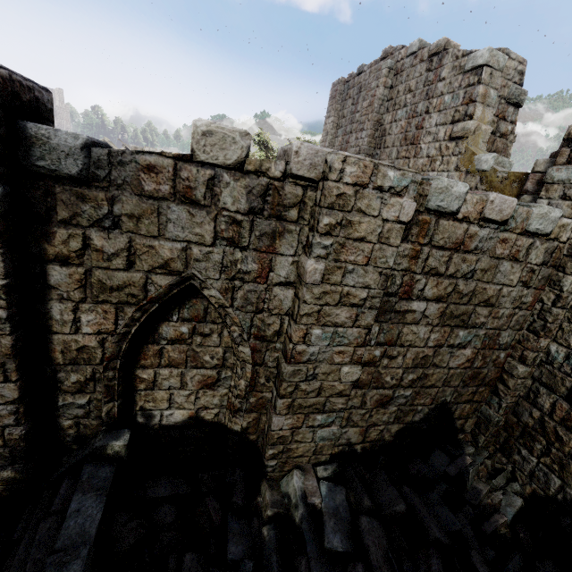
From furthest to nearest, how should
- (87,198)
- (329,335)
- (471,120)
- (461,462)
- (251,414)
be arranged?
(471,120), (461,462), (251,414), (329,335), (87,198)

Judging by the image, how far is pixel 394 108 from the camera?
11727 millimetres

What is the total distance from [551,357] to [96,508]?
8.26 metres

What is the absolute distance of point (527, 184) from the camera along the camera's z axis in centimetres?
649

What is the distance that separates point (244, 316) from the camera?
427 centimetres

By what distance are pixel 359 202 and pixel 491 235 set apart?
9.39 feet

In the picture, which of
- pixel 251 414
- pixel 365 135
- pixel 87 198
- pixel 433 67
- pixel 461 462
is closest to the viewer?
pixel 87 198

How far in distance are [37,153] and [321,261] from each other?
3.34 metres

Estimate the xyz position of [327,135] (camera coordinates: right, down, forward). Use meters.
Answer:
(2.50, -9.07, 17.23)

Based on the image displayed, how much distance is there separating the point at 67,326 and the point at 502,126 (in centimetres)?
1232

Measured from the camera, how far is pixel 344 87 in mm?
16297

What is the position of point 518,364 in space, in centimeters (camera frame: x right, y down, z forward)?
(496, 167, 610)

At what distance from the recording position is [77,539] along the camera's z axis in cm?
321

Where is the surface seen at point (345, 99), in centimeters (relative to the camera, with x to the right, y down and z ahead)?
(334, -1047, 1606)

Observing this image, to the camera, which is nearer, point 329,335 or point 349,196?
point 349,196

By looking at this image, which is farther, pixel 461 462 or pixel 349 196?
pixel 461 462

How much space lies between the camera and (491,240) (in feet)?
16.3

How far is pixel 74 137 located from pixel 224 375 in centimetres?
379

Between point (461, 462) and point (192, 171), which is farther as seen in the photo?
point (461, 462)

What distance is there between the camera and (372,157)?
12.9 metres

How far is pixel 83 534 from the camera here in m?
3.26

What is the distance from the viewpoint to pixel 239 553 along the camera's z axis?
3992mm

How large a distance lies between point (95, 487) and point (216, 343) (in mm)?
2367
